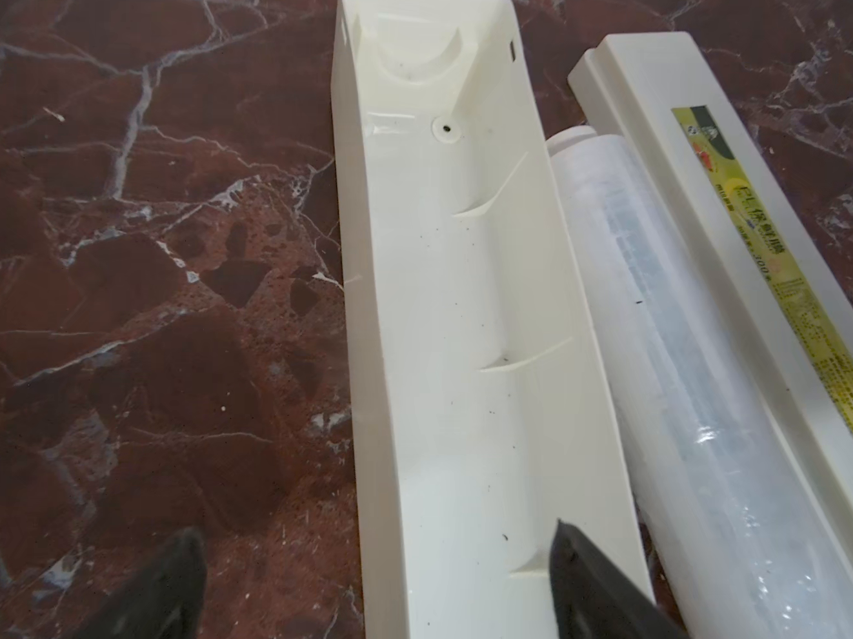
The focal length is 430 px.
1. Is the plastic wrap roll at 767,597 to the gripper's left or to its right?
Right
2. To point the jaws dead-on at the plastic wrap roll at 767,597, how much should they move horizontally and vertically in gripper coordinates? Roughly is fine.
15 cm right; 8 cm down
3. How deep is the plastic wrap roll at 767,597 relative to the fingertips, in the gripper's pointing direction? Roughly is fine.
4 cm
